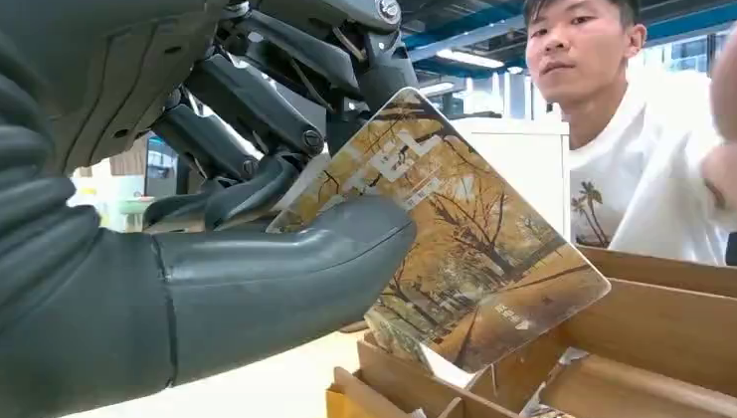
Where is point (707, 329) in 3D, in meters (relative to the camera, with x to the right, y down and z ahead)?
(0.173, 0.062, 0.209)

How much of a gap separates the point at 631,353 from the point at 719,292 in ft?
0.187

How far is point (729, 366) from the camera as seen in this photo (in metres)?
0.206

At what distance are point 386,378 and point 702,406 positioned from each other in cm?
16.7

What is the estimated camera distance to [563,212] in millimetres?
532

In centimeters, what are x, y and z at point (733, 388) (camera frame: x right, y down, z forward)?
(18.4, 9.1, 20.6)

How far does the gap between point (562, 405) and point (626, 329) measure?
0.187 ft

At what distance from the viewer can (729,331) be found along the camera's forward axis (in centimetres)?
20.3

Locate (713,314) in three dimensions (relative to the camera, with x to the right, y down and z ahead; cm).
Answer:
(17.3, 5.3, 20.6)

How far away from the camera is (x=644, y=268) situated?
0.253 meters

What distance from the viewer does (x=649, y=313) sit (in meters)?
0.228

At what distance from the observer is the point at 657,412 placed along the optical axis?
0.699 ft

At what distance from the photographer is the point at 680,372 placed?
8.78 inches

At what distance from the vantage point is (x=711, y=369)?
8.33 inches

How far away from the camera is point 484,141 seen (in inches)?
17.45
